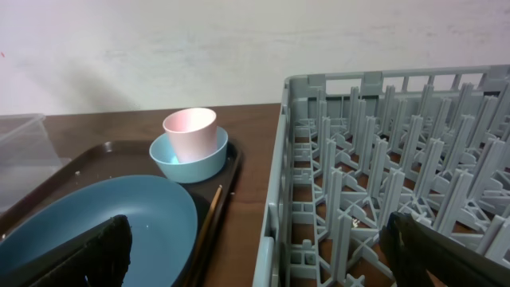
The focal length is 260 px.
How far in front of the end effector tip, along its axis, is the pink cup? About 242 millimeters along the axis.
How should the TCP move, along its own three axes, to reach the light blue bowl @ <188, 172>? Go 91 millimeters to the left, 116 millimeters down and 237 millimeters forward.
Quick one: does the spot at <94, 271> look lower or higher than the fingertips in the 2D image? The spot at <94, 271> is lower in the 2D image.
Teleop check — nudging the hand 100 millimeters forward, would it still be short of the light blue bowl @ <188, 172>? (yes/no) yes
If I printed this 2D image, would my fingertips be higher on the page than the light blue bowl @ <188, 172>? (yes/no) No.
